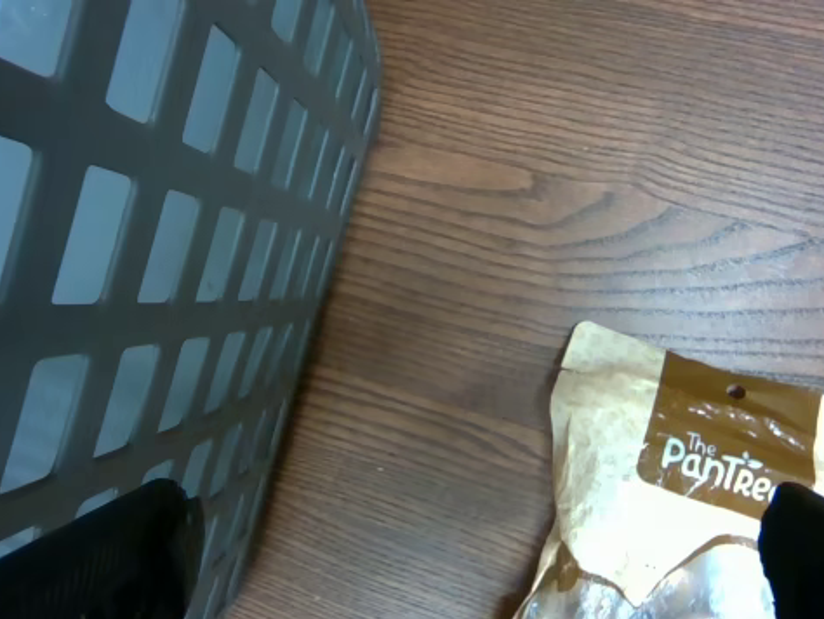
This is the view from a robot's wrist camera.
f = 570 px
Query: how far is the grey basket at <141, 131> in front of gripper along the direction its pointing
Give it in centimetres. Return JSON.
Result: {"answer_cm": 5.0}
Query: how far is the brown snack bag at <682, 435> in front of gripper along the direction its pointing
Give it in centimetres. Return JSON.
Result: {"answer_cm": 12.4}
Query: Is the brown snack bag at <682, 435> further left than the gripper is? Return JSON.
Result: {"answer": false}
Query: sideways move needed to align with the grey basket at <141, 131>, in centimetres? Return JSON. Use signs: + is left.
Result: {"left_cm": 6.5}
